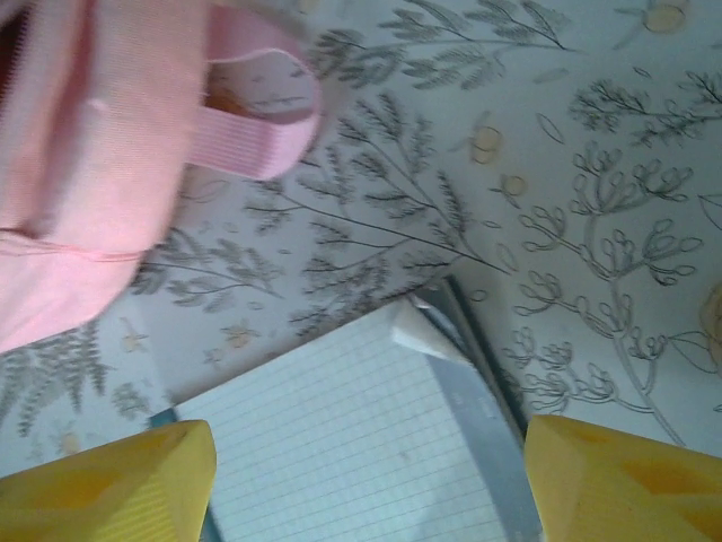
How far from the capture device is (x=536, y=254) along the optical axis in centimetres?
15.6

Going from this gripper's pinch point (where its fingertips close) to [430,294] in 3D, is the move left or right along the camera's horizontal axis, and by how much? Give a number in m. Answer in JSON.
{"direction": "right", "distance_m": 0.022}

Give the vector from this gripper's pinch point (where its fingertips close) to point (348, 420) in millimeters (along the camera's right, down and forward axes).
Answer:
(-8, 25, 84)

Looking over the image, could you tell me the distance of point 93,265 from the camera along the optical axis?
182 mm

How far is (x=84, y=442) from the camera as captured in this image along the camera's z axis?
0.740 ft

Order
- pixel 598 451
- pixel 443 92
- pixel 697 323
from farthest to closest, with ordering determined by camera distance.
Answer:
pixel 443 92 > pixel 697 323 > pixel 598 451

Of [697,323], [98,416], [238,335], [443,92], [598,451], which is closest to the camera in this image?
[598,451]

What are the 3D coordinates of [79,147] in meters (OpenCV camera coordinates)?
(-0.096, -0.041, 0.147)

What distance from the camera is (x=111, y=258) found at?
0.183 meters

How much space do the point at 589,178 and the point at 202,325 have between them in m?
0.170

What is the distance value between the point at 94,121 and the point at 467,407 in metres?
0.162

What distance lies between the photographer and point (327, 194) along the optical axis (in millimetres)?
182

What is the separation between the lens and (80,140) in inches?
5.74

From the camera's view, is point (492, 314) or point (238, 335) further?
point (238, 335)

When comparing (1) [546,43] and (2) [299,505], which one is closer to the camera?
(1) [546,43]

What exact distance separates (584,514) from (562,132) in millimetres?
125

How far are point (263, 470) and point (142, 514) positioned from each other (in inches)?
5.29

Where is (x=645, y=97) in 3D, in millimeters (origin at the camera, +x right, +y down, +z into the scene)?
(94, -58, 145)

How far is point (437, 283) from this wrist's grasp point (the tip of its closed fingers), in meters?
0.082

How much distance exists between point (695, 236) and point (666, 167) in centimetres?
2.4

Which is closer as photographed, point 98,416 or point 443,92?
point 443,92

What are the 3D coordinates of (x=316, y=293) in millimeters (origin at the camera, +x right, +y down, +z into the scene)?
(-20, 9, 184)

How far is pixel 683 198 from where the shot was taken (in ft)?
0.463

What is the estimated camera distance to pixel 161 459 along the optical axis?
7.3cm

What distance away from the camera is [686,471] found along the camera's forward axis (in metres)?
0.069

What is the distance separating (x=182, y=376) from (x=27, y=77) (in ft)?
0.432

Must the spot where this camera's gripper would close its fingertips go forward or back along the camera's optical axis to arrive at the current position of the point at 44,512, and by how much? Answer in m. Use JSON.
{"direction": "back", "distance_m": 0.034}
